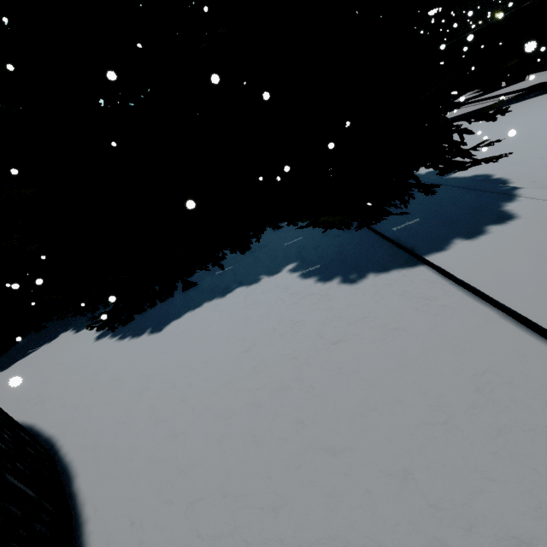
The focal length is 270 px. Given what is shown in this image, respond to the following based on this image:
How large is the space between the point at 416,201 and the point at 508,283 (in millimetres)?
4441

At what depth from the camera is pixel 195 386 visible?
15.2 feet

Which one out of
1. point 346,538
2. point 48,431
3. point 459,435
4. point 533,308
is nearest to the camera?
point 346,538

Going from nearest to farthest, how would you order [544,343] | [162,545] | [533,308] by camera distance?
[162,545] → [544,343] → [533,308]

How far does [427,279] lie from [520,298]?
1339mm

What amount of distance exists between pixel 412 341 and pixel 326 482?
2036 mm

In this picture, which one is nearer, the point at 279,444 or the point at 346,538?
the point at 346,538

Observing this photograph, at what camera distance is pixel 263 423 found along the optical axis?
11.4 ft

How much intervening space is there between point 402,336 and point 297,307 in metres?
2.15

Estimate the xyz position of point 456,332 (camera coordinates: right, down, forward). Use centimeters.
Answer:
(237, 76, 353)

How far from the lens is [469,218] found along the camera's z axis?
5.61m

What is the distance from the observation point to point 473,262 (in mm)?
4348

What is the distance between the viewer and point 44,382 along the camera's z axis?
7227mm

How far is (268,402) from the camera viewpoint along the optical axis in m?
3.76

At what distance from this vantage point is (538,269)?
3703 millimetres

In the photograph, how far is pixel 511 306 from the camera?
336cm

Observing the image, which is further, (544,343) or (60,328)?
(60,328)

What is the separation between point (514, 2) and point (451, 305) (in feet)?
103

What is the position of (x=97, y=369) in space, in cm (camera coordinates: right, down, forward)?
(-426, 233, 664)

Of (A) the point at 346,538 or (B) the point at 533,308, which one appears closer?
(A) the point at 346,538

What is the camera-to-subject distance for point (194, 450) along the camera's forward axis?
3531 mm

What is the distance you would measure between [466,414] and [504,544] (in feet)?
3.16

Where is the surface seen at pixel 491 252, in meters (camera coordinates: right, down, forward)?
(3.50, -0.34, 4.40)
